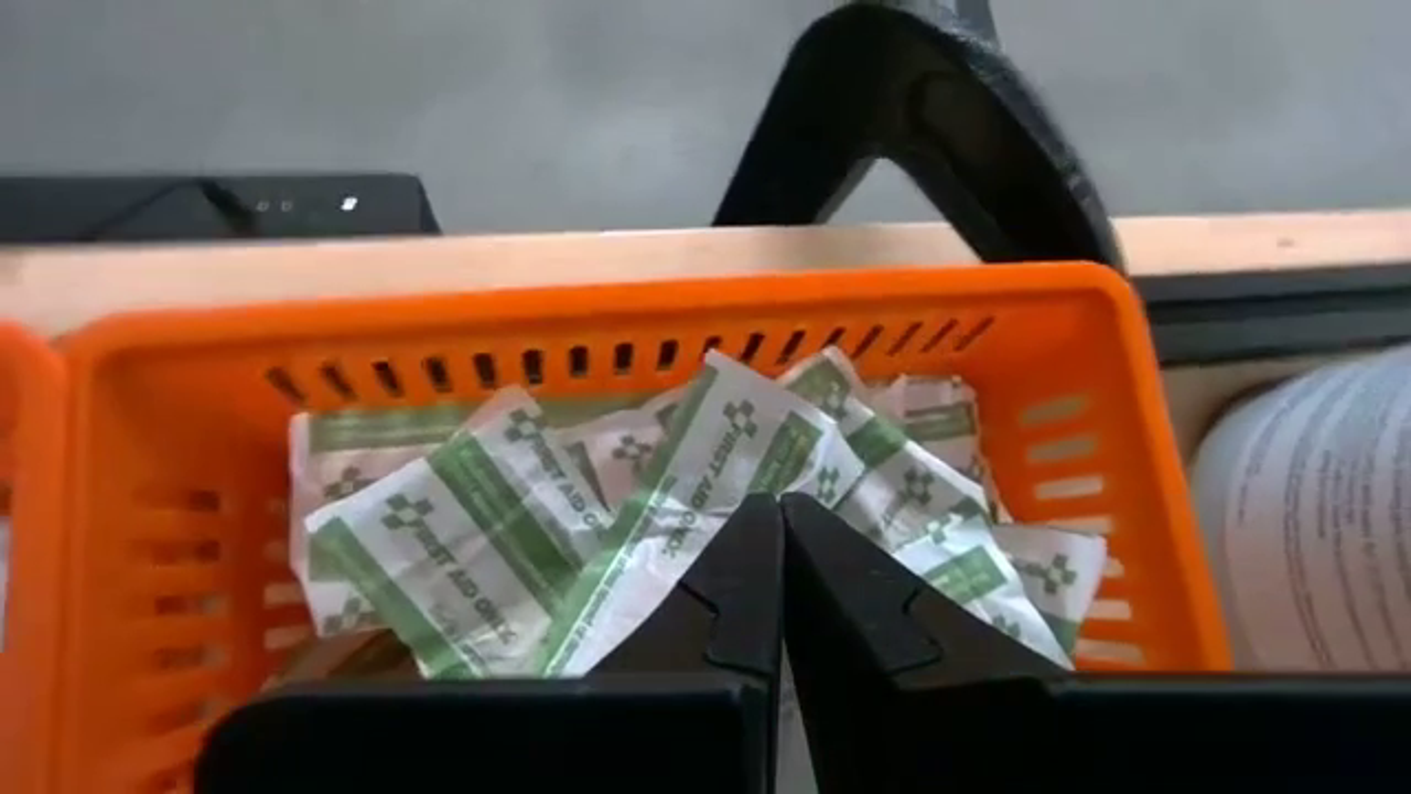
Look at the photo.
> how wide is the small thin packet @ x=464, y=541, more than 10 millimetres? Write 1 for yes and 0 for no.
1
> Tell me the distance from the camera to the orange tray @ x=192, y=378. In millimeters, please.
89 millimetres
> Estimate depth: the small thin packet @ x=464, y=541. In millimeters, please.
102 millimetres
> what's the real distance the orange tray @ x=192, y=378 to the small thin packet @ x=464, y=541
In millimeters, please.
40 millimetres
